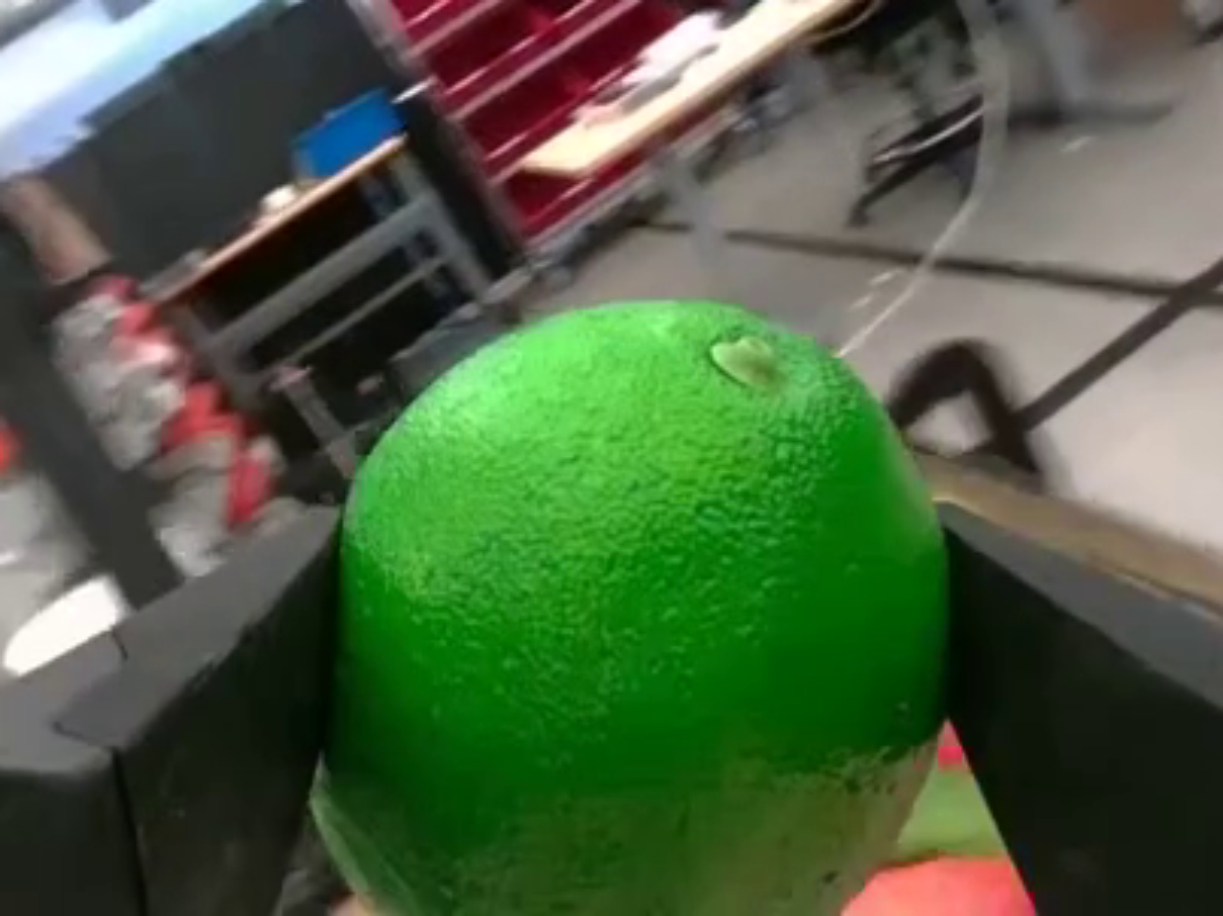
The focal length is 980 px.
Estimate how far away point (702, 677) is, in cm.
7.8
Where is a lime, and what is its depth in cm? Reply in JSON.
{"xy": [635, 580], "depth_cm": 7.9}
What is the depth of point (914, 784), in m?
0.09
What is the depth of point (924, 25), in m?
2.98
